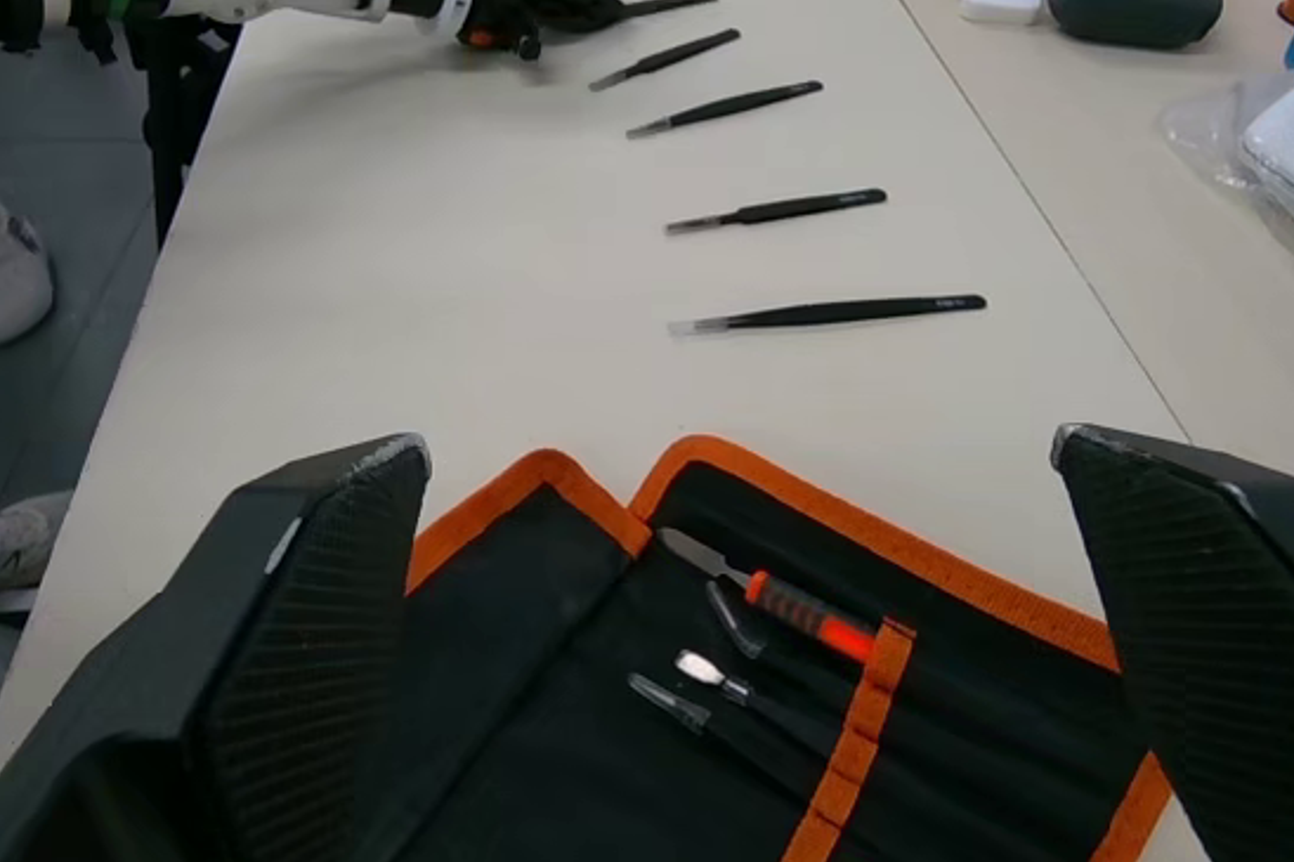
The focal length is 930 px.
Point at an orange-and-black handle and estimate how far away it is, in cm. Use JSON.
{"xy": [780, 598], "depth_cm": 26.7}
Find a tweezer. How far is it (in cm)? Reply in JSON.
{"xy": [879, 308], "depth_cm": 37.7}
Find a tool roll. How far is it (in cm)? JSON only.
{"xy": [936, 804], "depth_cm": 23.7}
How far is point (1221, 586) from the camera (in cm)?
7.4
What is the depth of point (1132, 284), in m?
0.401
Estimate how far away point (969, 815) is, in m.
0.236
